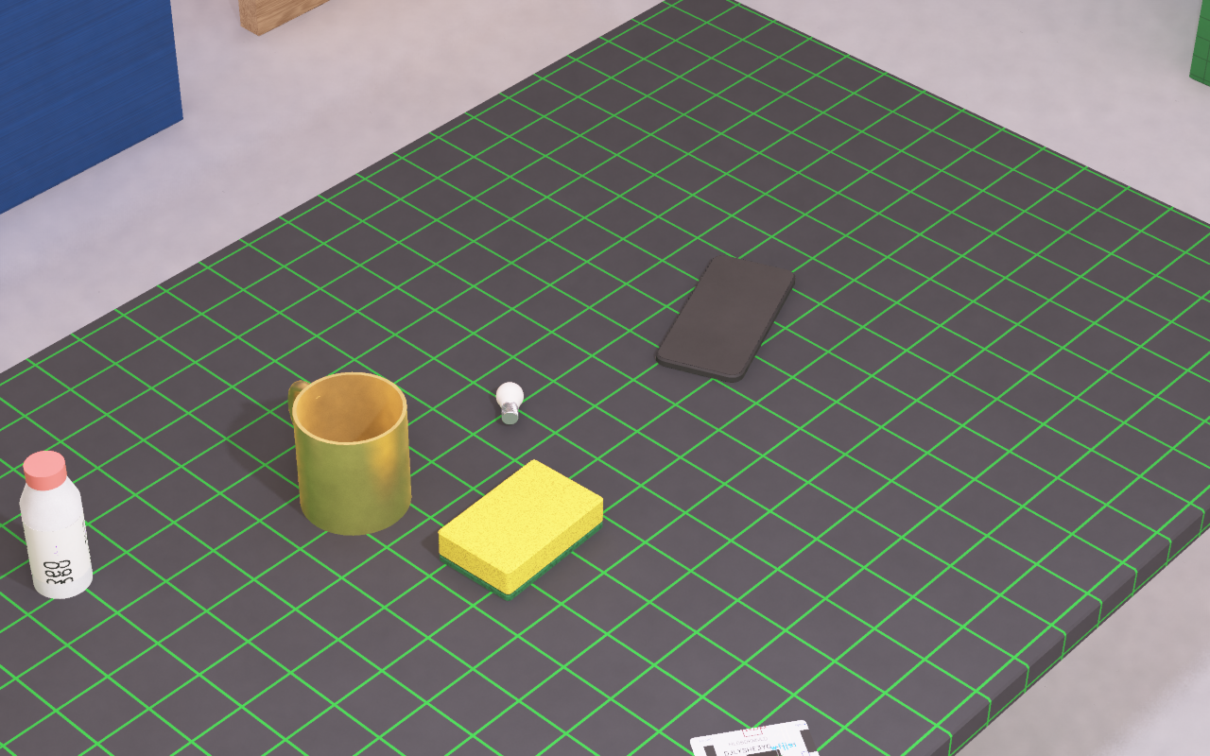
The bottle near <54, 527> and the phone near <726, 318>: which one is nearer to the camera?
The bottle.
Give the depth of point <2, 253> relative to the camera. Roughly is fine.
347 centimetres.
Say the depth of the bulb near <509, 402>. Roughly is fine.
214 centimetres.
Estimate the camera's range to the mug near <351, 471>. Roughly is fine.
199 centimetres.
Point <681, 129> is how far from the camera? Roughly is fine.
248 centimetres.
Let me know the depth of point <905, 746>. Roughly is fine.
187 centimetres.
